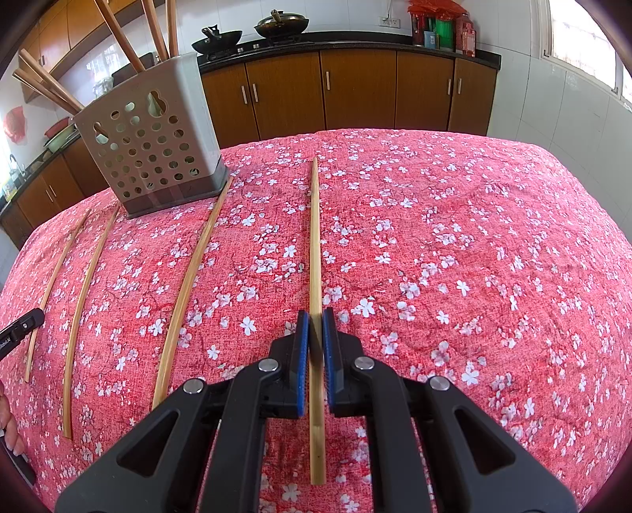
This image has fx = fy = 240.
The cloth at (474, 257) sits 0.147 m from the camera.
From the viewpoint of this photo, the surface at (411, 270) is 0.145 m away.
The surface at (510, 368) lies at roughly 0.093 m from the camera.
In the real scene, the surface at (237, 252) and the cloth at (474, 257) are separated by 0.170 m, point to point.
